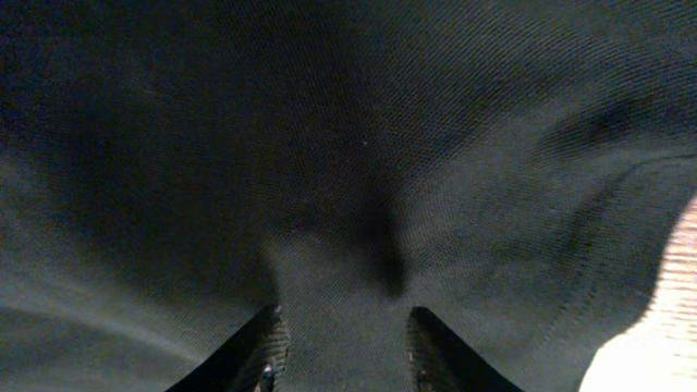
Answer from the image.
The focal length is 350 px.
My fingers reach the fabric at (352,161) once I move 0.2 cm to the right, 4.1 cm up and 1.6 cm forward.
